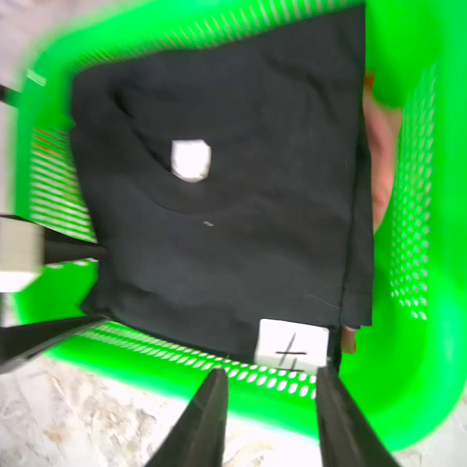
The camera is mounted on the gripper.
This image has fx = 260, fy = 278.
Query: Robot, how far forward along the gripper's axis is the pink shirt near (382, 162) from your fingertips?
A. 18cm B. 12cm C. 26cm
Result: B
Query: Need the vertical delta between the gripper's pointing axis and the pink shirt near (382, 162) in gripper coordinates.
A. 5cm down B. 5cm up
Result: B
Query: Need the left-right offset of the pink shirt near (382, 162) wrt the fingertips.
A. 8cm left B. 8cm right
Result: B
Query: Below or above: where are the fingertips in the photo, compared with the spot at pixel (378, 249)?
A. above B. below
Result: B
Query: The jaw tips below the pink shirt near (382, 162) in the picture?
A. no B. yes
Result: B
